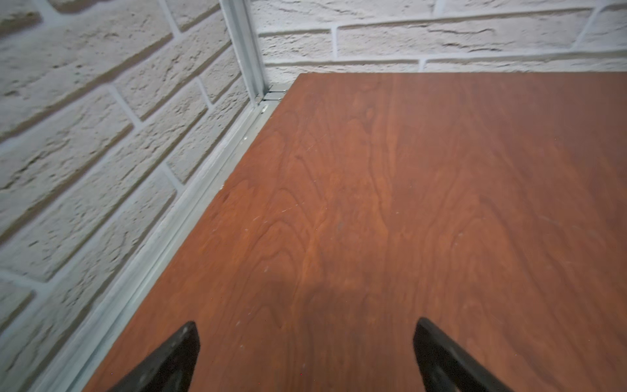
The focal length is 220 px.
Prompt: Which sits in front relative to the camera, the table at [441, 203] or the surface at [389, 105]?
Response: table at [441, 203]

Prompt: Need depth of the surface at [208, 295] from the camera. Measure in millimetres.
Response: 193

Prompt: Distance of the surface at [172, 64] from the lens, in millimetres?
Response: 269

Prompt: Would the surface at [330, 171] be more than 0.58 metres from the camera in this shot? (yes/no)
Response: No.

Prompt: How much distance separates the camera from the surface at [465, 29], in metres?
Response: 0.341

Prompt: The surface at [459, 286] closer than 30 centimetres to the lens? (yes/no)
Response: Yes.

